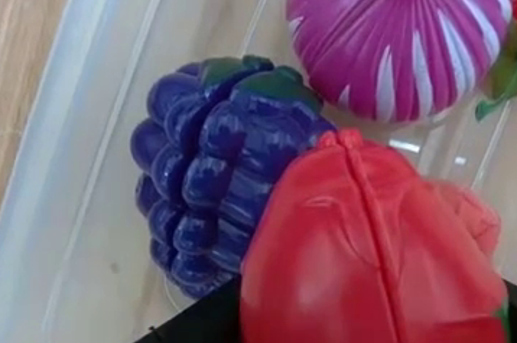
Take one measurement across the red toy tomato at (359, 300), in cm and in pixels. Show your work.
True span ≈ 4.4 cm
Edges: (241, 300), (504, 300)
Span in the image = 504 - 241 = 263 px
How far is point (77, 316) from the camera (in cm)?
15.2
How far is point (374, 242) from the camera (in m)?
0.074
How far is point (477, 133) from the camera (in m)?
0.145
